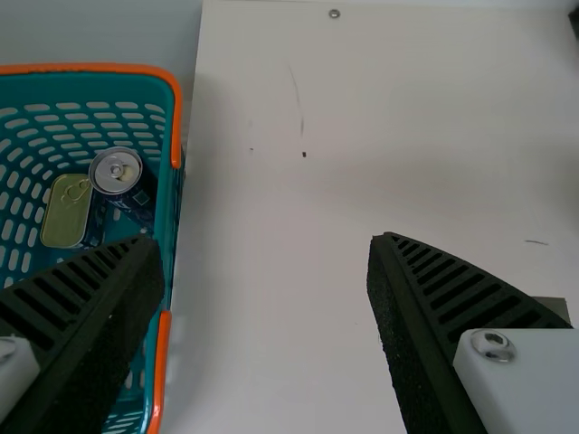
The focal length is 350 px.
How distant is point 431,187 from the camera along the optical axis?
0.378 m

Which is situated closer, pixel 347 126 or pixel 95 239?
pixel 347 126

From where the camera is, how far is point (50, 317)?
0.080m

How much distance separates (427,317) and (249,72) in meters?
0.396

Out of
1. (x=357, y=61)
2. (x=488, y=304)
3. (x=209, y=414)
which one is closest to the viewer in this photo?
(x=488, y=304)

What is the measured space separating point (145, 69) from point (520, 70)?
442mm

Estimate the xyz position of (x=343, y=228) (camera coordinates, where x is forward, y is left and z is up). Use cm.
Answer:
(36.0, -5.5, -1.7)

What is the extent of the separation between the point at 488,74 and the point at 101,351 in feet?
1.627

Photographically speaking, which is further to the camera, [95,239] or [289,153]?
[95,239]

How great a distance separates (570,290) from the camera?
34.7cm

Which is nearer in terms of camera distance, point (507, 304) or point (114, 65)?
point (507, 304)

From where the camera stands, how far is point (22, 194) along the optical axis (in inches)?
17.54

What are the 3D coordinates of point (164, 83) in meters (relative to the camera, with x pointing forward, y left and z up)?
(0.349, 0.124, 0.127)

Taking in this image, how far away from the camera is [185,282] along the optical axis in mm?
337

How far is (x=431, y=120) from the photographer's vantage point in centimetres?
40.6

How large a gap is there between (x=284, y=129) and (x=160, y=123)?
0.154m

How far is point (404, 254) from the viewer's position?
10.5 cm

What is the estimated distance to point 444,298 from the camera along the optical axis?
86 millimetres

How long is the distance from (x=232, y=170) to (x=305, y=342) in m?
0.188

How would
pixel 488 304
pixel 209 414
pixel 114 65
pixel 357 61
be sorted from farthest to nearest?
pixel 357 61 → pixel 114 65 → pixel 209 414 → pixel 488 304

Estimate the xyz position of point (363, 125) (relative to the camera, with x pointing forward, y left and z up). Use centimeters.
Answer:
(40.0, -8.4, 9.8)

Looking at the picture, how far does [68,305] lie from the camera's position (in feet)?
0.274

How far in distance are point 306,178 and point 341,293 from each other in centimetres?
12.4
